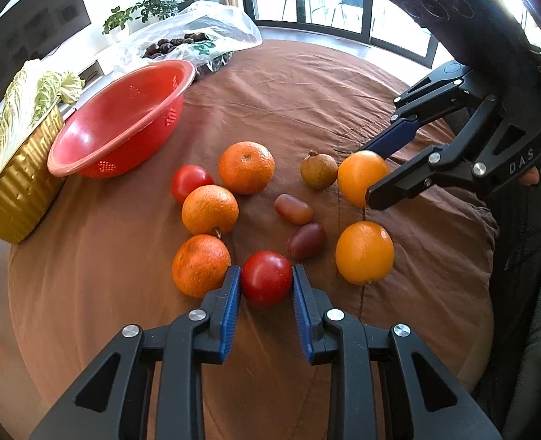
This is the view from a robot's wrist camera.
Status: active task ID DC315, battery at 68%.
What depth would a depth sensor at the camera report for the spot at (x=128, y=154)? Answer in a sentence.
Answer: The camera is separated from the spot at (x=128, y=154) by 16.2 cm.
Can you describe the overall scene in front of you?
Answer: Various small round fruits and vegetables are spread over a table with a brown covering, with a bowl, a golden container of leafy greens and a plastic bag towards the back. My gripper is at a piece in the middle, while another black gripper reaches in from the right.
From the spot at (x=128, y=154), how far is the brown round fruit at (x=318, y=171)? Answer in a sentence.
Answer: A straight line from the spot at (x=128, y=154) to the brown round fruit at (x=318, y=171) would be 16.1 cm long.
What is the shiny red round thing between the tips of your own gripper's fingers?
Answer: It looks like a small red tomato.
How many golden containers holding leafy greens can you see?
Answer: Just one.
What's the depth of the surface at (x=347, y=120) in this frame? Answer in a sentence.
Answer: The distance from the camera to the surface at (x=347, y=120) comes out to 20.3 cm.
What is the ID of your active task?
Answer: DC315
